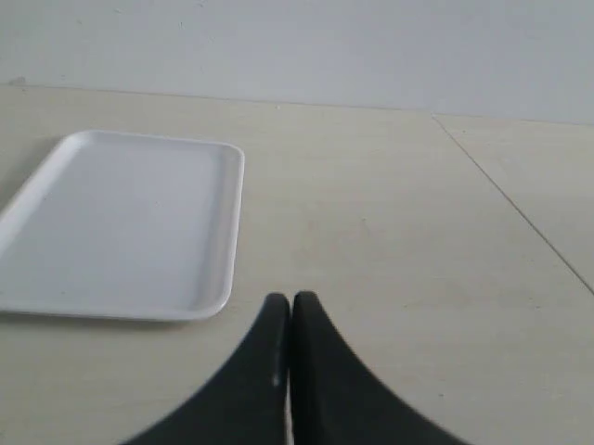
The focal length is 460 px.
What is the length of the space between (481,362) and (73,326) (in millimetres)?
283

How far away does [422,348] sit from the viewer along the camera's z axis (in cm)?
33.3

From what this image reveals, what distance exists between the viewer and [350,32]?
0.628 meters

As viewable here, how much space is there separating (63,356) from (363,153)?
39.4cm

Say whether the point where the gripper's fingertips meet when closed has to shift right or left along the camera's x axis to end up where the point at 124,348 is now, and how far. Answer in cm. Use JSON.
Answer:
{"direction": "left", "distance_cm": 11.0}

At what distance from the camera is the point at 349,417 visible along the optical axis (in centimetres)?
6.6

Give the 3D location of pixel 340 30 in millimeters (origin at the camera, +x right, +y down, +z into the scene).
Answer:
(61, -235, 624)

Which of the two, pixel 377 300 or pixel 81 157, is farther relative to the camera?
pixel 81 157

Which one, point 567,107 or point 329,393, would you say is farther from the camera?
point 567,107

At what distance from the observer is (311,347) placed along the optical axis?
88mm

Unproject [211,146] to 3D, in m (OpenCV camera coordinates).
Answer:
(-0.095, -0.064, 0.517)

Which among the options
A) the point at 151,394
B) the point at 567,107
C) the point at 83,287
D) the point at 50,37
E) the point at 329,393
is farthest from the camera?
the point at 567,107

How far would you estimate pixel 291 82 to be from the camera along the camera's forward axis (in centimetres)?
65.9

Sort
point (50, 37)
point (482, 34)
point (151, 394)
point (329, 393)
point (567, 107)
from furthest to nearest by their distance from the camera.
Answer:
point (567, 107)
point (482, 34)
point (50, 37)
point (151, 394)
point (329, 393)

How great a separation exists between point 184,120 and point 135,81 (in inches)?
4.50

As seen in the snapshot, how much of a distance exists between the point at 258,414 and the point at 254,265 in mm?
314

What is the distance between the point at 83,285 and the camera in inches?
13.28

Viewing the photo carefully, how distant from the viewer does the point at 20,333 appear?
11.78 inches

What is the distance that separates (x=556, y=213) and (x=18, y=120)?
0.606m

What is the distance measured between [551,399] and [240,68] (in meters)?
0.520

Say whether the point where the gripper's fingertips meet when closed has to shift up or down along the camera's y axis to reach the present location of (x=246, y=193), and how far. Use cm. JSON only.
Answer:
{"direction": "up", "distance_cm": 4.2}

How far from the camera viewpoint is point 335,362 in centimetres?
8.3

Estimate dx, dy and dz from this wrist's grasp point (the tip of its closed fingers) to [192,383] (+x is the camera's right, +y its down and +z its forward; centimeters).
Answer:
(-6.3, 8.0, 16.7)

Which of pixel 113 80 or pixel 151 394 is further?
pixel 113 80

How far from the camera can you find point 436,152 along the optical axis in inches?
23.57

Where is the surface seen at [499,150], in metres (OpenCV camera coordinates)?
(0.280, -0.072, 0.629)

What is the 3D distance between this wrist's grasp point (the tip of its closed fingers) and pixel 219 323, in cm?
22.0
